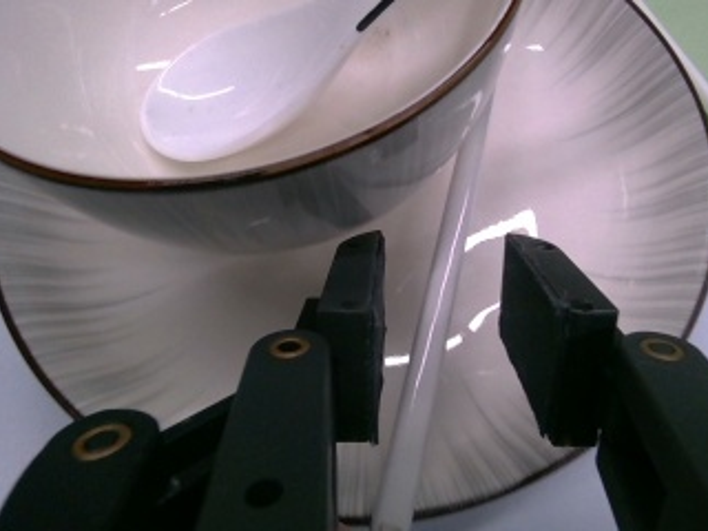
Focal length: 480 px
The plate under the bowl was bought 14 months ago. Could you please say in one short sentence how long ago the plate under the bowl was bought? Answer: The plate was bought 14 months ago.
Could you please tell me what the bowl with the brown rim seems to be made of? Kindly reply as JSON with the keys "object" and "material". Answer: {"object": "bowl", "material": "glazed ceramic"}
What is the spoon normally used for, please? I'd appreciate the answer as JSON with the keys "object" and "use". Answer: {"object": "spoon", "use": "scooping up and eating food such as soup"}
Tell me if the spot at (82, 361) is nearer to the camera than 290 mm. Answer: Yes
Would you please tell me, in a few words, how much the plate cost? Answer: Can't tell from the photo.
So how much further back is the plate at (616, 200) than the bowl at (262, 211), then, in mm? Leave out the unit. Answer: 54
